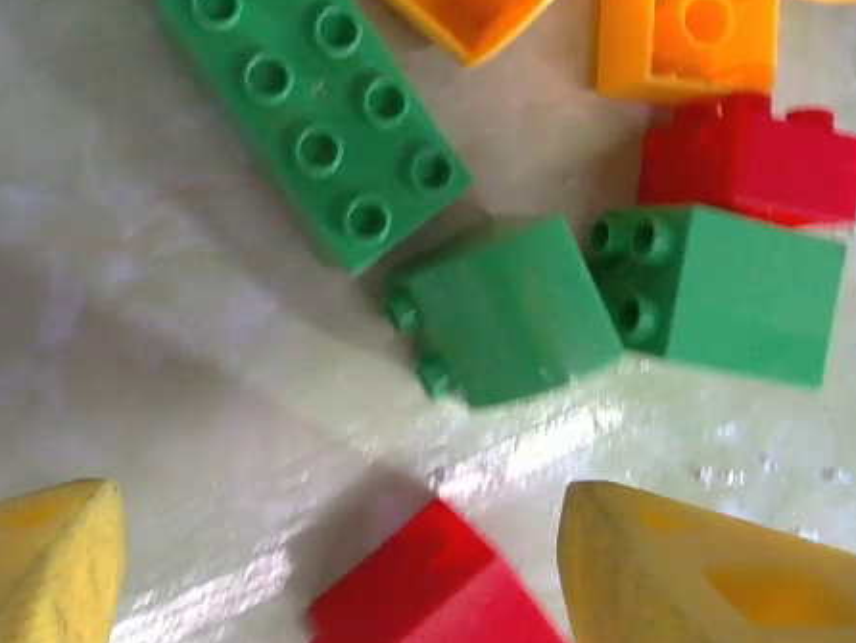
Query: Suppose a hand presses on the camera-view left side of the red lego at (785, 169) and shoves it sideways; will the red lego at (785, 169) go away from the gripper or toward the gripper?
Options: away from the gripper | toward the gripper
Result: away from the gripper
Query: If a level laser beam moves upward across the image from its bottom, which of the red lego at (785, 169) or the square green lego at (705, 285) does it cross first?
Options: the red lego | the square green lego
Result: the square green lego
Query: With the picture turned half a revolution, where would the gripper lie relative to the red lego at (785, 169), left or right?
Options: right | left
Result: right
